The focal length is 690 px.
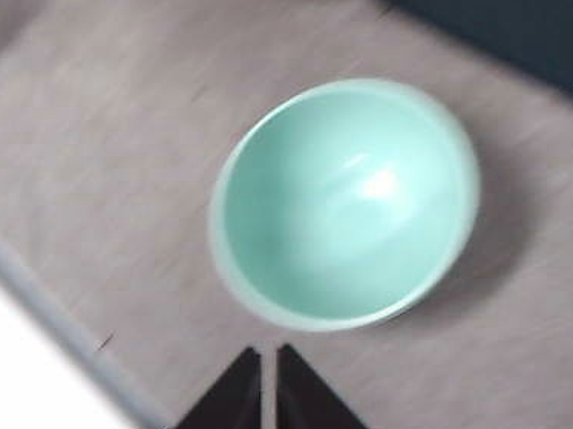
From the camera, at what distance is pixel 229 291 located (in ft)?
1.235

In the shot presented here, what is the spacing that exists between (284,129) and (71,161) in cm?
16.1

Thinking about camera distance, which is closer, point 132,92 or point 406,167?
point 406,167

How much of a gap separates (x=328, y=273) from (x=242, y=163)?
72mm

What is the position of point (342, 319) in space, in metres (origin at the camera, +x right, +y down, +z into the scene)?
(0.025, 0.047, 0.313)

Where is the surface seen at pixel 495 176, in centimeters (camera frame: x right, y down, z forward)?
(10.6, -1.9, 35.5)

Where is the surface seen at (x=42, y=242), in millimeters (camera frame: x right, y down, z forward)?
(-151, 18, 423)

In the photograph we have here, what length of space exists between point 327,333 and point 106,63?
0.242 m

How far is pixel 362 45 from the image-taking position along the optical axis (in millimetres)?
408

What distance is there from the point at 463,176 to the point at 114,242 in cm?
20.5

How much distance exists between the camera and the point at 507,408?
0.314 m

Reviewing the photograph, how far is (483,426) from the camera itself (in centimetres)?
31.5

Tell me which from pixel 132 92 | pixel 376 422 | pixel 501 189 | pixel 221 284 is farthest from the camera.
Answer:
pixel 132 92

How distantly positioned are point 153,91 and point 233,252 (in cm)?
15.2

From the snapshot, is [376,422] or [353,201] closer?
[376,422]

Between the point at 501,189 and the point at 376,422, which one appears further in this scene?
the point at 501,189

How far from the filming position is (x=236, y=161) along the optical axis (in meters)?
0.352

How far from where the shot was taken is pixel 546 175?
13.68 inches

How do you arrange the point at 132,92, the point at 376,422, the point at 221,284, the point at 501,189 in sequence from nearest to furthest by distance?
the point at 376,422
the point at 501,189
the point at 221,284
the point at 132,92

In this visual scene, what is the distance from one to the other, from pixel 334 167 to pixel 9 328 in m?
0.215

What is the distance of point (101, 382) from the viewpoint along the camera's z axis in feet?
1.246

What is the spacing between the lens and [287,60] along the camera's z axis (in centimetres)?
42.0

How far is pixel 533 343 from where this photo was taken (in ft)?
1.053
